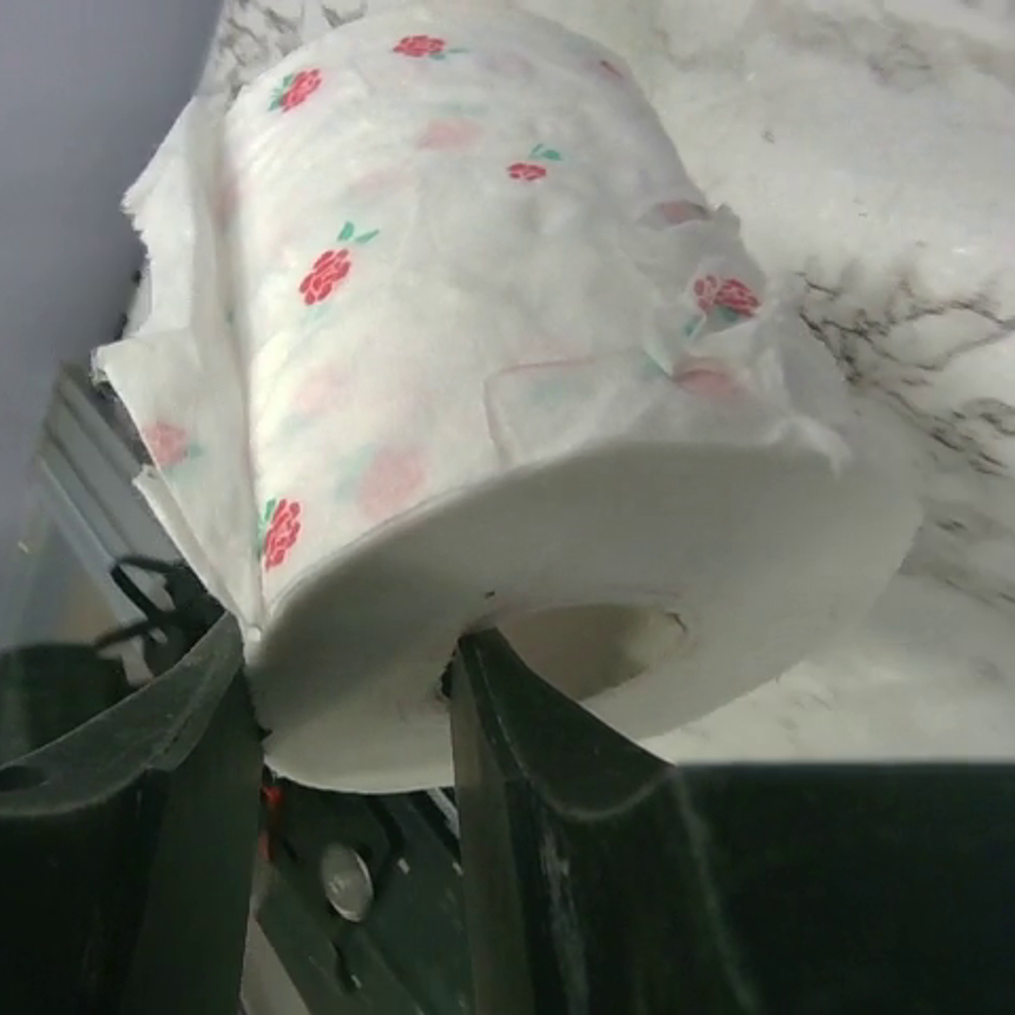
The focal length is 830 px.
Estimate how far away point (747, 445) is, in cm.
10.0
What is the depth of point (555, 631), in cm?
13.7
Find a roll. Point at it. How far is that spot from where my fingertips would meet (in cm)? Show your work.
Where the fingertips would meet: pixel (364, 621), depth ≈ 14.9 cm
Roll: pixel (457, 375), depth ≈ 10.6 cm
Ahead = object depth − fingertip depth = 10.6 − 14.9 = -4.3 cm
Right of the fingertips ≈ 1.4 cm
Down from the fingertips ≈ -3.7 cm
Total distance = √(ahead² + right² + down²) = √((-4.3)² + 1.4² + (-3.7)²) = 5.8 cm
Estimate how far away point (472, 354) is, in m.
0.107
